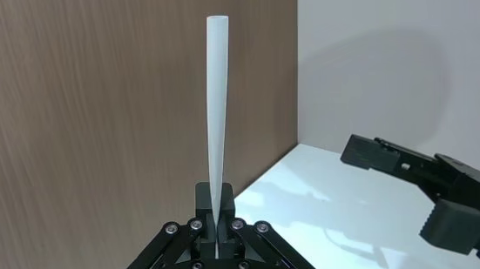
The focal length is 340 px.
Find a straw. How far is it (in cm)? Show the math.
Position in the image: (217, 108)
Edge pixels: (217, 16), (217, 225)
Apparent span = 225 - 16 = 209 px
Real span ≈ 8.8 cm
Depth = focal length * real span / apparent span = 340 * 8.8 / 209 = 14.3 cm
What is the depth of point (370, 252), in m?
0.479
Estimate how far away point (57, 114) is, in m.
0.347
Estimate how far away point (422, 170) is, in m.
0.214
